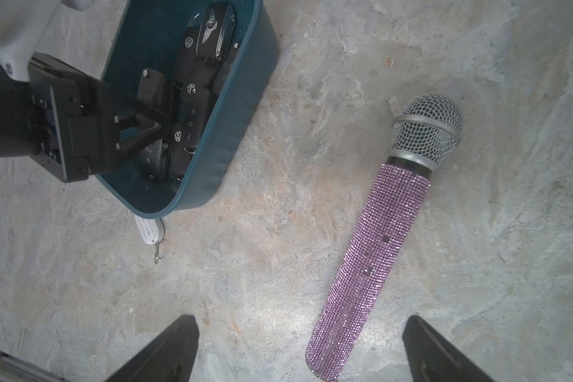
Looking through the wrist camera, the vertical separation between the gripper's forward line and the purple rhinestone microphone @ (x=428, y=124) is six centimetres up.
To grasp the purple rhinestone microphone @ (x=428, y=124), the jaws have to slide right.
